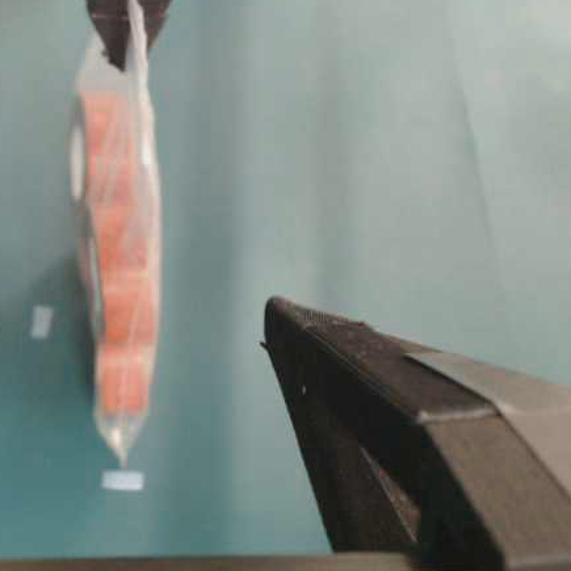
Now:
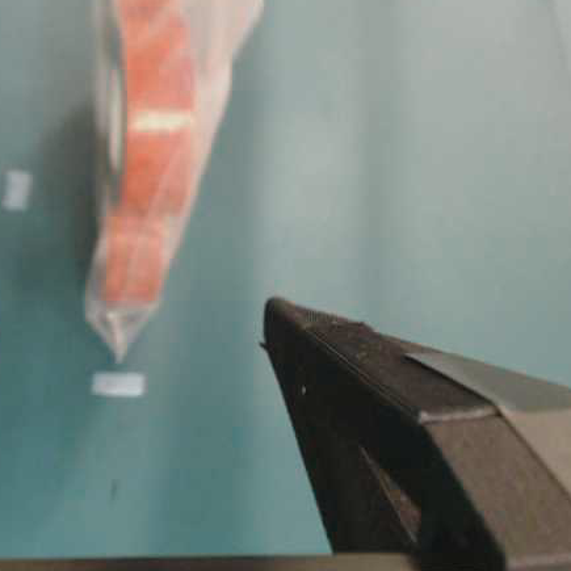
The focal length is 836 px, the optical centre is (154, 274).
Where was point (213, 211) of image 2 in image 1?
[197, 340]
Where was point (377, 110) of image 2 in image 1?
[330, 255]
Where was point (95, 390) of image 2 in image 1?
[103, 485]
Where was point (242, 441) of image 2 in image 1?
[218, 526]
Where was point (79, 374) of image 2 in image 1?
[87, 471]
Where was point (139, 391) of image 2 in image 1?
[140, 486]
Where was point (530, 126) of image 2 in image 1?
[455, 267]
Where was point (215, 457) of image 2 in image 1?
[198, 538]
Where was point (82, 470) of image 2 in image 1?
[93, 549]
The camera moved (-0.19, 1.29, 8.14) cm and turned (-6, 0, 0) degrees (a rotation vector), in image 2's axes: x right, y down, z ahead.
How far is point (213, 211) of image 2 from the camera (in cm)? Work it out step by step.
In image 1: (197, 340)
Lens distortion: small
With the camera's turn undone = (197, 340) rotated by (6, 0, 0) degrees = (197, 252)
Shift in y = 252 - 211 = 41 px
Pixels from centre = 252 - 274 = -22 px
Depth = (focal length × move down - pixels from centre × move ahead) / shift = (836 × 1.29 - (-22) × 8.14) / 41 = (1078.44 - (-179.08)) / 41 = 1257.52 / 41 = 30.7 cm
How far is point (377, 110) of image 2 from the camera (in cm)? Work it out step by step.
In image 1: (330, 255)
Lens distortion: small
With the camera's turn undone = (330, 255) rotated by (6, 0, 0) degrees = (331, 167)
Shift in y = 167 - 110 = 57 px
Pixels from centre = 167 - 274 = -107 px
Depth = (focal length × move down - pixels from centre × move ahead) / shift = (836 × 1.29 - (-107) × 8.14) / 57 = (1078.44 - (-870.98)) / 57 = 1949.42 / 57 = 34.2 cm
